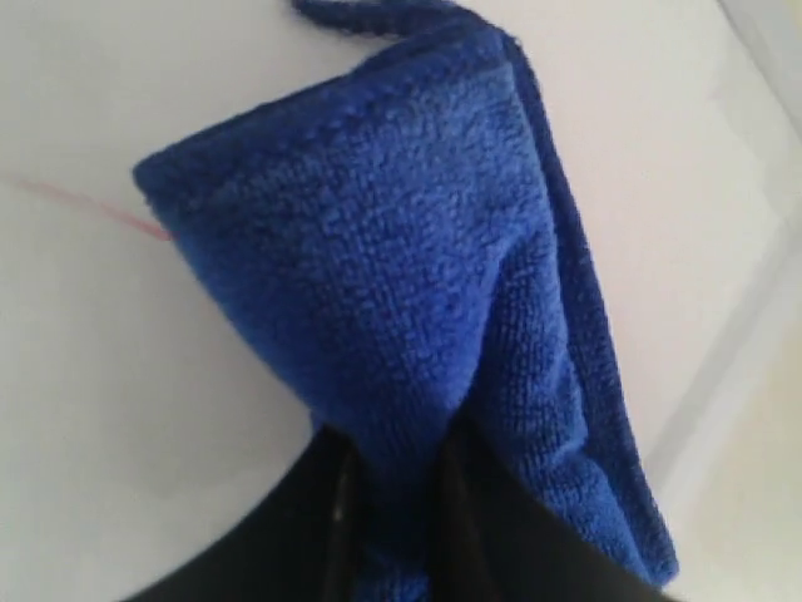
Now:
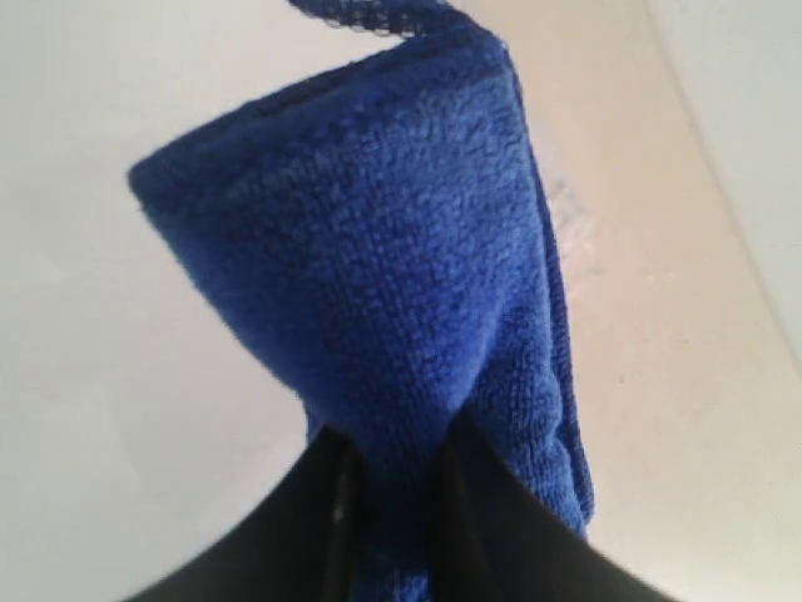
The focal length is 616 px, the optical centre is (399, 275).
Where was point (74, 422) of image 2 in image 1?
[70, 463]
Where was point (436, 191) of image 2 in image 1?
moved
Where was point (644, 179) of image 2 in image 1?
out of view
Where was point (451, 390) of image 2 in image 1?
moved
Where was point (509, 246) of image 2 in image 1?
moved
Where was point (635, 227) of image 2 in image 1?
out of view
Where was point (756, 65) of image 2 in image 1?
out of view
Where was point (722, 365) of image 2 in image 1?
out of view
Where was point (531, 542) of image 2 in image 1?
on the gripper
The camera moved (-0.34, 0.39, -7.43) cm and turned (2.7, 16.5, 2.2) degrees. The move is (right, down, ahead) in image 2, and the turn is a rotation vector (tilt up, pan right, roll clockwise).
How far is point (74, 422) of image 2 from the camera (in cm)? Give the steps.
In image 1: (70, 463)
Lens distortion: small
Without the rotation = (70, 463) rotated by (-2.7, -16.5, -2.2) degrees = (-208, 565)
Disparity in x = -208 - 74 = -282 px
Pixels from centre = -208 - 399 = -607 px
Depth = (focal length * move right - pixels from centre * move ahead) / disparity = (616 * (-0.34) - (-607) * (-7.43)) / (-282) = (-209.44 - 4510.01) / (-282) = -4719.45 / (-282) = 16.7 cm
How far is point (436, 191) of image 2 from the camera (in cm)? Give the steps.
In image 1: it moved, so can't triangulate
Depth ~ 9.3 cm
